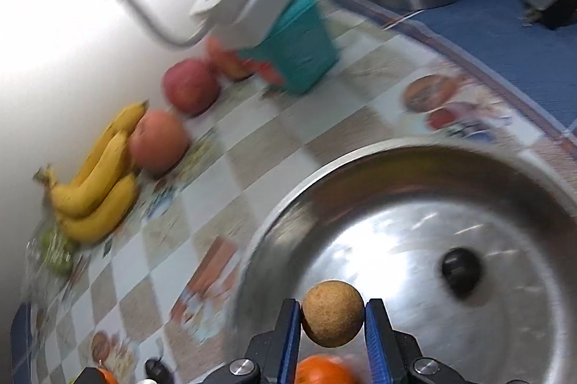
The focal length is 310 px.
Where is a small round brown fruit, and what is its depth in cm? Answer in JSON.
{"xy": [331, 304], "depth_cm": 11.3}
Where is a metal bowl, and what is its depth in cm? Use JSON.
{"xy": [374, 220], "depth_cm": 21.1}
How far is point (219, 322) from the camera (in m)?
0.23
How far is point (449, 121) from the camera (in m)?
0.22
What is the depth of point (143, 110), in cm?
33.2
